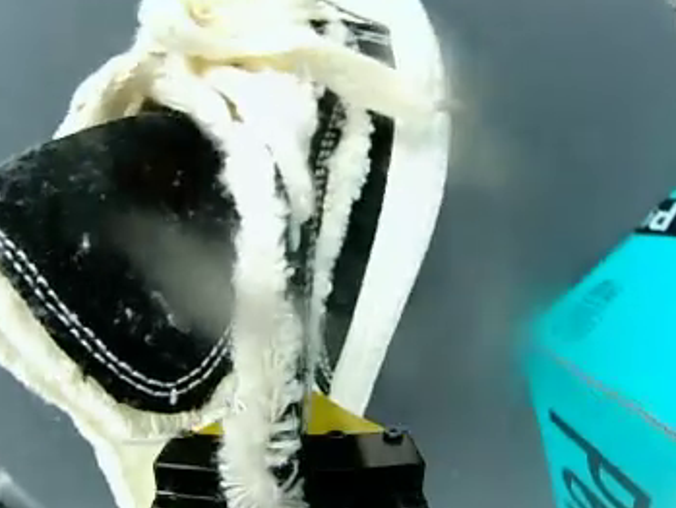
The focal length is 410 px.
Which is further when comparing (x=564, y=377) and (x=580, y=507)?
(x=580, y=507)

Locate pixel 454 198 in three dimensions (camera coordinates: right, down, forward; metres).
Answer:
(0.064, -0.030, 0.217)

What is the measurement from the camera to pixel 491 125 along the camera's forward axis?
213mm

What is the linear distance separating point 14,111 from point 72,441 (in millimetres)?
206

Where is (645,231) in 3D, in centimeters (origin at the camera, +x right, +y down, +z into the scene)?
(22.3, -1.4, 23.4)

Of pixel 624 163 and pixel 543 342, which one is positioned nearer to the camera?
pixel 543 342

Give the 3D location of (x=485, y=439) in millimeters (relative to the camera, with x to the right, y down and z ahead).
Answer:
(105, 128, 253)

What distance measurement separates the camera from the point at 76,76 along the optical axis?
169mm

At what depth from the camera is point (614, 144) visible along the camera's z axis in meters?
0.232

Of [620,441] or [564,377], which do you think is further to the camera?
[564,377]

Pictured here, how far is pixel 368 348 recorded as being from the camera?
0.671 ft

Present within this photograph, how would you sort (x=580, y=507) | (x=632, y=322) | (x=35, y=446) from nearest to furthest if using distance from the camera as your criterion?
(x=632, y=322) → (x=35, y=446) → (x=580, y=507)

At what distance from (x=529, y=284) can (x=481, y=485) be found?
0.158 metres

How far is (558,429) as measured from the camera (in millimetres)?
221

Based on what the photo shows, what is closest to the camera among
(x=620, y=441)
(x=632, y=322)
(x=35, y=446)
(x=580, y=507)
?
(x=620, y=441)

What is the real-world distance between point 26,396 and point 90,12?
9.26 inches

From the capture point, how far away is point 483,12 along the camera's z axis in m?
0.201

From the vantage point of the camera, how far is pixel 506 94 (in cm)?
21.2

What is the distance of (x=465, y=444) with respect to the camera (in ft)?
0.824

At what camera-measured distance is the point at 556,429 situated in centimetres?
22.5

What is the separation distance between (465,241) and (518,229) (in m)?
0.037

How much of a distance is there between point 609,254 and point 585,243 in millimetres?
26

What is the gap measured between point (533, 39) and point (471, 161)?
9.5 cm
